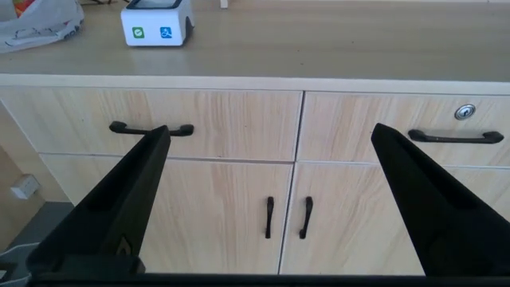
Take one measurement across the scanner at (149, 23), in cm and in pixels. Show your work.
True size ~ 12.7 cm
Opposite edges: (122, 23), (194, 23)
Size in the image = 194 - 122 = 72 px
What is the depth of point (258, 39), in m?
0.45
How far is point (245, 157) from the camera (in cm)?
42.9
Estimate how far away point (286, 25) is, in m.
0.51
